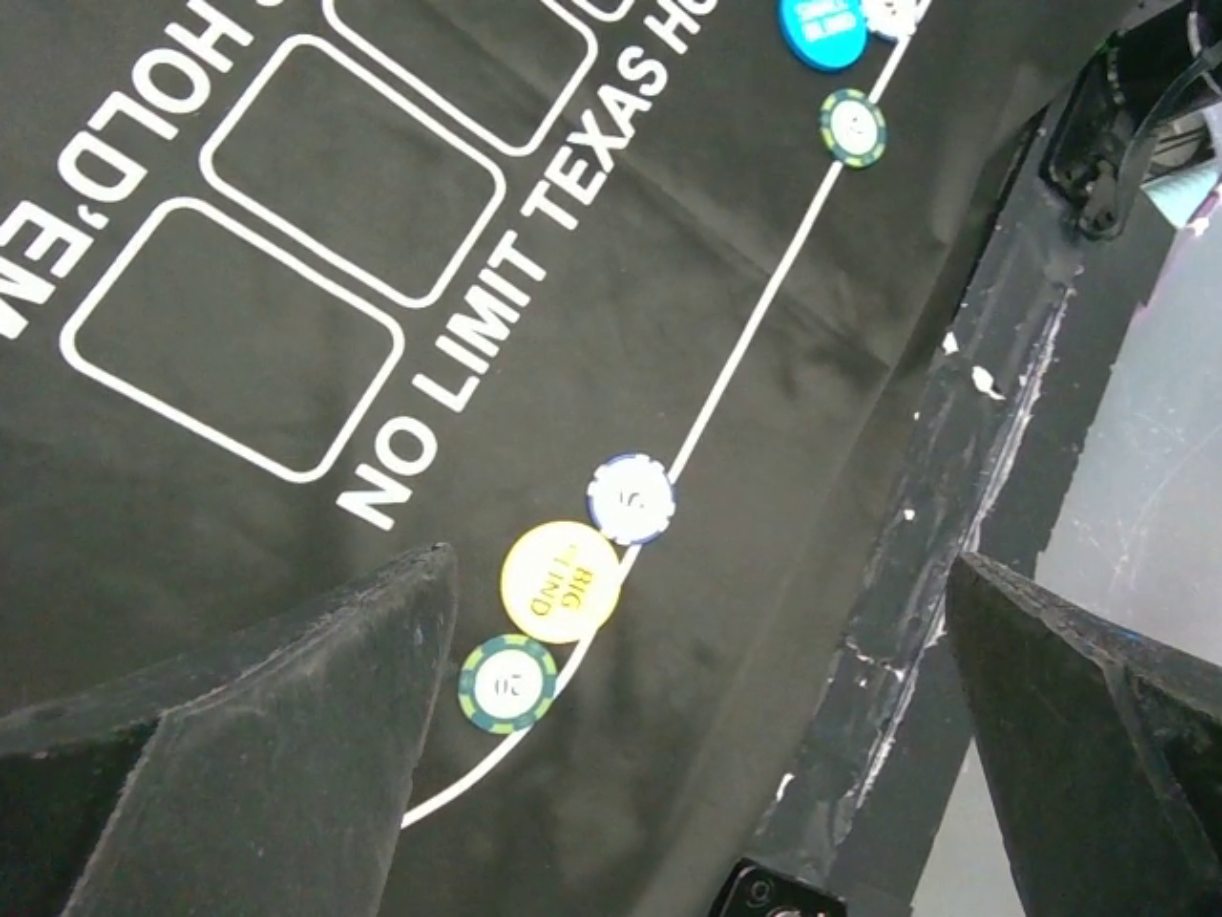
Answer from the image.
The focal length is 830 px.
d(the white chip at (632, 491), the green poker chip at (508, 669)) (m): 0.090
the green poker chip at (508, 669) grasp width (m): 0.038
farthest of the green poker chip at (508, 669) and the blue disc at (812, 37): blue disc
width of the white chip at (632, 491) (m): 0.039
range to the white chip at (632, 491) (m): 0.363
